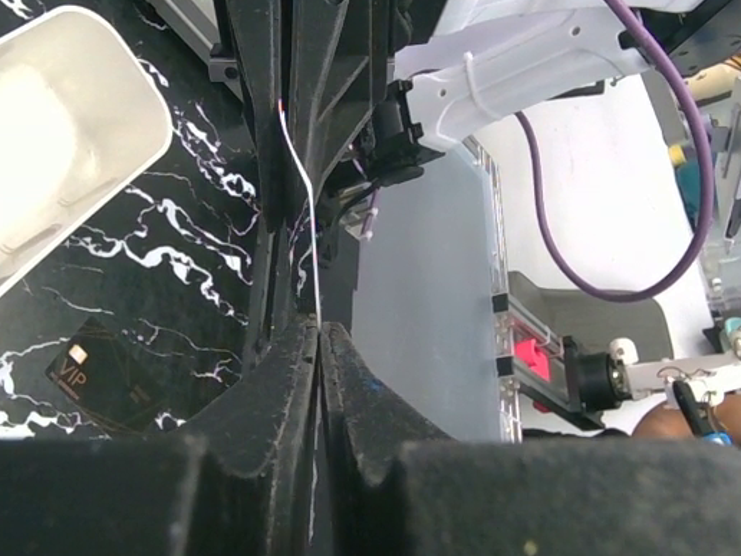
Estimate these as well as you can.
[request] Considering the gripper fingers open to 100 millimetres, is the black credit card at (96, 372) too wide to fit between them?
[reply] No.
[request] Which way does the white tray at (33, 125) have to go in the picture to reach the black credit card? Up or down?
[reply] Down.
